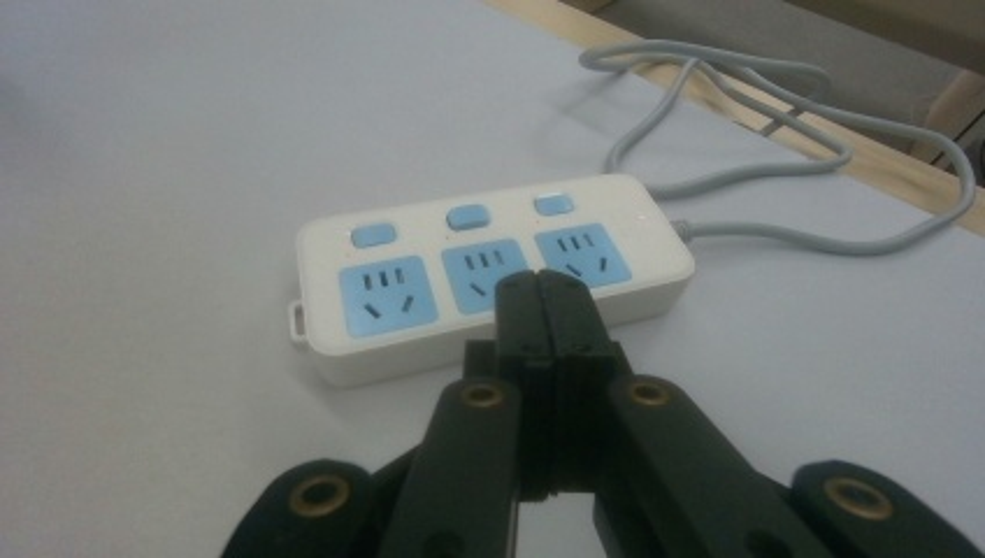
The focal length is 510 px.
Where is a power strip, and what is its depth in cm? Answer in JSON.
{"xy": [400, 266], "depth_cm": 20.8}
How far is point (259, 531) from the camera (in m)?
0.05
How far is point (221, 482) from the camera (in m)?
0.18
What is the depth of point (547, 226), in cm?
22.9
